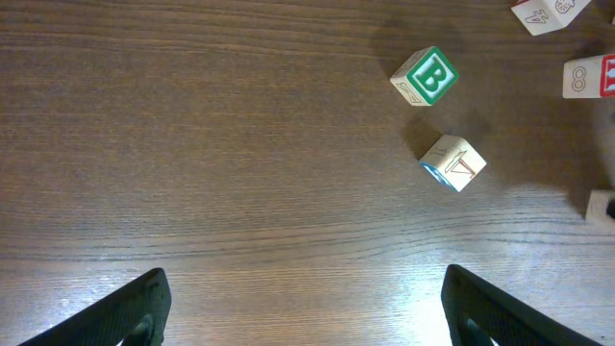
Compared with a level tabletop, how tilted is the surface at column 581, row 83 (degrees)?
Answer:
about 89°
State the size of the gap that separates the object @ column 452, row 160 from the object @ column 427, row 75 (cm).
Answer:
about 3.5 cm
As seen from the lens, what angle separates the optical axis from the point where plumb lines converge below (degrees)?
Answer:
about 13°
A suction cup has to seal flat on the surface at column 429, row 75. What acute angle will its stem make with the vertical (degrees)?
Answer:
about 2°
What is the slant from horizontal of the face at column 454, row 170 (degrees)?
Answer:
about 1°
